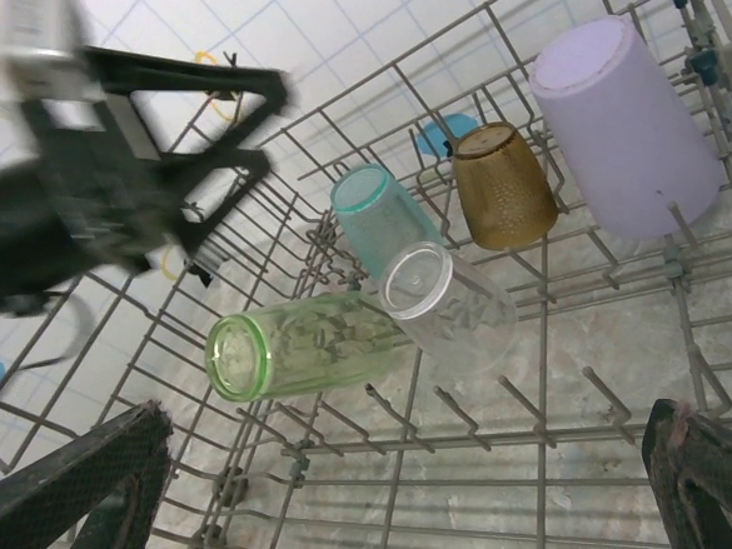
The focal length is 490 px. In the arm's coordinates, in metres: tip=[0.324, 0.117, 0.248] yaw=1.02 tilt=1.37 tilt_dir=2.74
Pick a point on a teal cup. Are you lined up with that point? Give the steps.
Teal cup: pixel (384, 216)
Spot straight below the gripper: below the picture
Gap right in the picture ≈ -0.102 m
Gap up in the picture ≈ 0.272 m
Picture right, in the arm's axes = (cos(yaw), sin(yaw)) = (cos(1.02), sin(1.02)) = (0.523, 0.852)
Picture up, in the arm's axes = (-sin(yaw), cos(yaw)) = (-0.852, 0.523)
Move = gap right × picture right + gap up × picture up = -0.102 × (0.523, 0.852) + 0.272 × (-0.852, 0.523) = (-0.285, 0.055) m
New position = tip + move = (0.324, 0.117) + (-0.285, 0.055) = (0.039, 0.172) m
Distance to move = √((-0.285)² + 0.055²) = 0.290 m
Lined up (within 0.02 m)? 0.290 ≥ 0.02, so no
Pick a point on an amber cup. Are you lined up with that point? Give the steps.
Amber cup: pixel (503, 185)
Spot straight below the gripper: below the picture
Gap right in the picture ≈ -0.006 m
Gap up in the picture ≈ 0.250 m
Picture right, in the arm's axes = (cos(yaw), sin(yaw)) = (cos(1.02), sin(1.02)) = (0.523, 0.852)
Picture up, in the arm's axes = (-sin(yaw), cos(yaw)) = (-0.852, 0.523)
Move = gap right × picture right + gap up × picture up = -0.006 × (0.523, 0.852) + 0.250 × (-0.852, 0.523) = (-0.216, 0.126) m
New position = tip + move = (0.324, 0.117) + (-0.216, 0.126) = (0.108, 0.243) m
Distance to move = √((-0.216)² + 0.126²) = 0.250 m
Lined up (within 0.02 m)? 0.250 ≥ 0.02, so no
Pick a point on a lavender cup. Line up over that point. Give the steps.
Lavender cup: pixel (628, 124)
Spot straight below the gripper: below the picture
Gap right in the picture ≈ 0.079 m
Gap up in the picture ≈ 0.200 m
Picture right, in the arm's axes = (cos(yaw), sin(yaw)) = (cos(1.02), sin(1.02)) = (0.523, 0.852)
Picture up, in the arm's axes = (-sin(yaw), cos(yaw)) = (-0.852, 0.523)
Move = gap right × picture right + gap up × picture up = 0.079 × (0.523, 0.852) + 0.200 × (-0.852, 0.523) = (-0.129, 0.172) m
New position = tip + move = (0.324, 0.117) + (-0.129, 0.172) = (0.195, 0.289) m
Distance to move = √((-0.129)² + 0.172²) = 0.215 m
Lined up before moving (within 0.02 m)? 0.215 ≥ 0.02, so no
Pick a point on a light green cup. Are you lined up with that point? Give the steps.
Light green cup: pixel (304, 347)
Spot straight below the gripper: below the picture
Gap right in the picture ≈ -0.175 m
Gap up in the picture ≈ 0.176 m
Picture right, in the arm's axes = (cos(yaw), sin(yaw)) = (cos(1.02), sin(1.02)) = (0.523, 0.852)
Picture up, in the arm's axes = (-sin(yaw), cos(yaw)) = (-0.852, 0.523)
Move = gap right × picture right + gap up × picture up = -0.175 × (0.523, 0.852) + 0.176 × (-0.852, 0.523) = (-0.241, -0.057) m
New position = tip + move = (0.324, 0.117) + (-0.241, -0.057) = (0.083, 0.060) m
Distance to move = √((-0.241)² + (-0.057)²) = 0.248 m
Lined up (within 0.02 m)? 0.248 ≥ 0.02, so no
